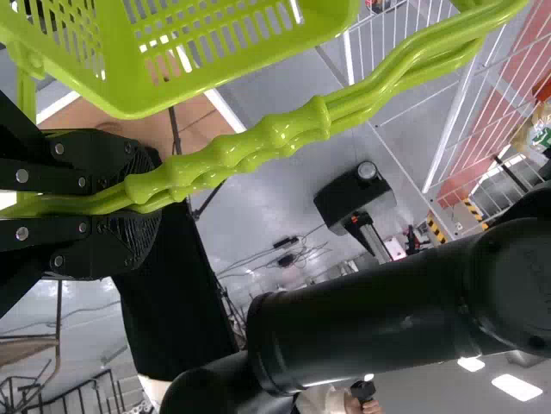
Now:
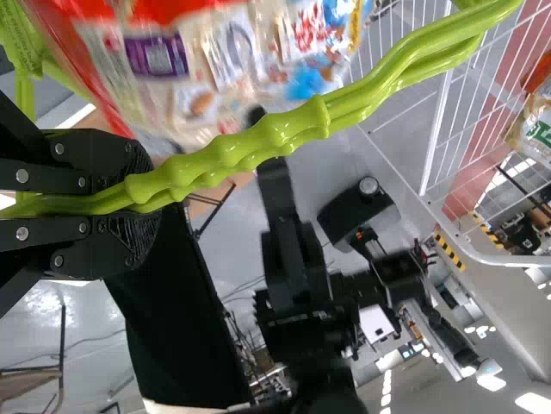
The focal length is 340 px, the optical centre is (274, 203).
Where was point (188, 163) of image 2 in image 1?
moved
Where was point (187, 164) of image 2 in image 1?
moved
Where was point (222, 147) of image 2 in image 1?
moved
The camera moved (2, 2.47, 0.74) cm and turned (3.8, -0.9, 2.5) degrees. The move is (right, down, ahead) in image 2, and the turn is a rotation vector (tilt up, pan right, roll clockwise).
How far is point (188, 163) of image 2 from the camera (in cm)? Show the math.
In image 1: it moved, so can't triangulate
Estimated depth ≈ 14.0 cm
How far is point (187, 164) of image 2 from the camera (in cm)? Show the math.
In image 1: it moved, so can't triangulate
Estimated depth ≈ 13.9 cm
